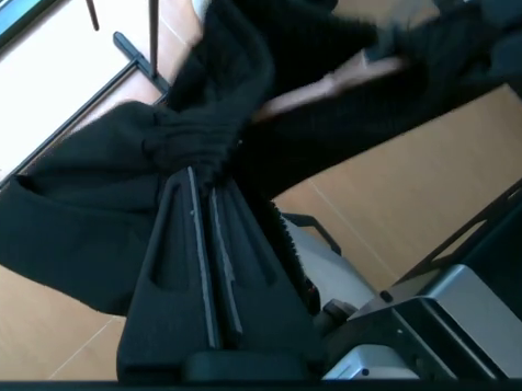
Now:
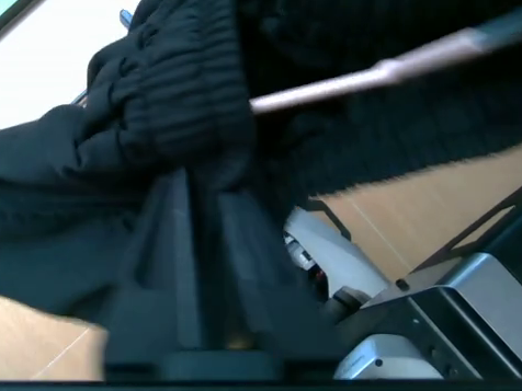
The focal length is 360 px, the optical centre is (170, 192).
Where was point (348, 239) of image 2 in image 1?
[338, 253]
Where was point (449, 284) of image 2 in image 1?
[429, 294]
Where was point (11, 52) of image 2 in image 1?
[7, 72]
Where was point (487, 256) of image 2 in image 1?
[464, 268]
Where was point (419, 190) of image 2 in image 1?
[407, 205]
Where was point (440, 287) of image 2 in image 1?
[421, 298]
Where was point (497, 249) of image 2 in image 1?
[473, 260]
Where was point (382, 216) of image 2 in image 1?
[371, 231]
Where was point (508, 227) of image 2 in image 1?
[482, 240]
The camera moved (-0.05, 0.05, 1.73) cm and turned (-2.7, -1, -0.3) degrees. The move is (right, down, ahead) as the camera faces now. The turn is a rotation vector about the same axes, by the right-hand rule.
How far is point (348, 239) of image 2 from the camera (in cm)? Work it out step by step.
In image 1: (338, 253)
Lens distortion: small
With the camera's turn undone = (338, 253) rotated by (2.7, 1, 0.3) degrees = (344, 237)
Shift in x = 344 - 348 = -4 px, too small to triangulate
Depth ≈ 106.3 cm
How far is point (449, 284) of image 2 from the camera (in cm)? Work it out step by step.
In image 1: (429, 294)
Lens distortion: too large to triangulate
Depth ≈ 34.7 cm
